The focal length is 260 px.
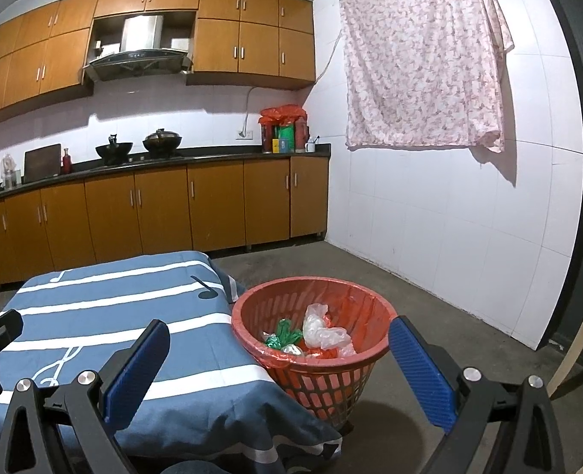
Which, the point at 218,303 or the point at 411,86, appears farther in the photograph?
the point at 411,86

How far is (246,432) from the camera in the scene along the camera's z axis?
238 millimetres

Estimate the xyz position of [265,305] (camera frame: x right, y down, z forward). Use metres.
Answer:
(-0.051, 0.137, 0.515)

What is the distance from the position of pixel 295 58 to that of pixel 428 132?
1447mm

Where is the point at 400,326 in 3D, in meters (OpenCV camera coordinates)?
(0.048, 0.038, 0.103)

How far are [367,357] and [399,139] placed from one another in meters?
1.523

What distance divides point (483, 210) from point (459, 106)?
554 mm

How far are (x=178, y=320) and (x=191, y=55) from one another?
2145 mm

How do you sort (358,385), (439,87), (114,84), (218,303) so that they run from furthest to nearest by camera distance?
(114,84) > (439,87) > (218,303) > (358,385)

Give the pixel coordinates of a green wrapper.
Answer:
[281, 337]

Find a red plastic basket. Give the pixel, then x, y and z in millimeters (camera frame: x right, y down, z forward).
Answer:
[323, 377], at (47, 195, 329)

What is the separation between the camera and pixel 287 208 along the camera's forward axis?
7.028ft

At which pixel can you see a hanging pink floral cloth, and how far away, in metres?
[422,61], 1.165 metres

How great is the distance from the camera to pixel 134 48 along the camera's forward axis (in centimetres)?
142.1

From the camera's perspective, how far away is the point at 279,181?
204.4 cm

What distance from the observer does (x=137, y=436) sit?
188 millimetres

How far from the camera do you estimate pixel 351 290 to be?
0.534 m

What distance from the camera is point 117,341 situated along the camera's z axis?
321 mm

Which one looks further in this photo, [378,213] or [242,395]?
[378,213]

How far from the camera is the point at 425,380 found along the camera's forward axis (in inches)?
3.02
